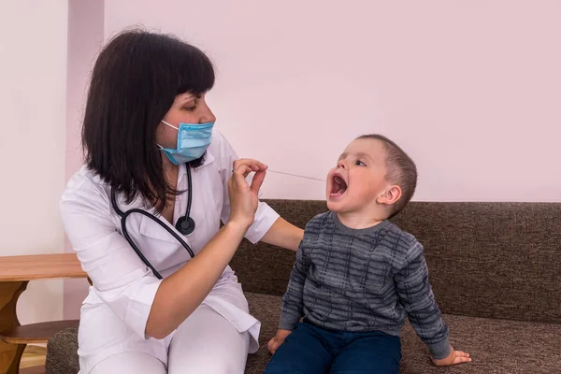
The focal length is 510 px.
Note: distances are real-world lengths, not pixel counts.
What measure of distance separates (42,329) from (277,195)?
121cm

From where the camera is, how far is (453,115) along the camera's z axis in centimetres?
187

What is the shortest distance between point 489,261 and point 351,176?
714mm

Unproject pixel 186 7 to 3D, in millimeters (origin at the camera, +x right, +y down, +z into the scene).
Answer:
(-470, -896, 2547)

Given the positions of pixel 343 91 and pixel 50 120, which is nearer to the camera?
pixel 343 91

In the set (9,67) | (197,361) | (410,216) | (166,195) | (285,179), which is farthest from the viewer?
(9,67)

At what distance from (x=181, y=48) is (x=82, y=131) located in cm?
33

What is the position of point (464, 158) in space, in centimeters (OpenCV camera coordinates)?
(67, -10, 185)

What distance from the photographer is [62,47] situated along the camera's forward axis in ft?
9.60

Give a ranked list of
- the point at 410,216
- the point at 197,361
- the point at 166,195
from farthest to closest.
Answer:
the point at 410,216, the point at 166,195, the point at 197,361

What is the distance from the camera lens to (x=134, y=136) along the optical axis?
1.21 m

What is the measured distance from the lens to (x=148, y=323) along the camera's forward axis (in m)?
1.08

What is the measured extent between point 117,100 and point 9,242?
193cm

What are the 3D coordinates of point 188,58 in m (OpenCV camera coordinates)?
(-0.22, -0.31, 1.23)

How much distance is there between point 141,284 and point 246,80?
1420 millimetres

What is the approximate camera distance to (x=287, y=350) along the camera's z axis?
1.16 metres

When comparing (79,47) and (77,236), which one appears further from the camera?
(79,47)

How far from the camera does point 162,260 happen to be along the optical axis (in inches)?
50.8

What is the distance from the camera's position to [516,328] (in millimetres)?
1528

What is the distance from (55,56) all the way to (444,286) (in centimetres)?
244

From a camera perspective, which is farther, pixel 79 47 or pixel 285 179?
pixel 79 47

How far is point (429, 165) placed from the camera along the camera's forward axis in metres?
1.91

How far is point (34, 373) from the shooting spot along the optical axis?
2473 millimetres
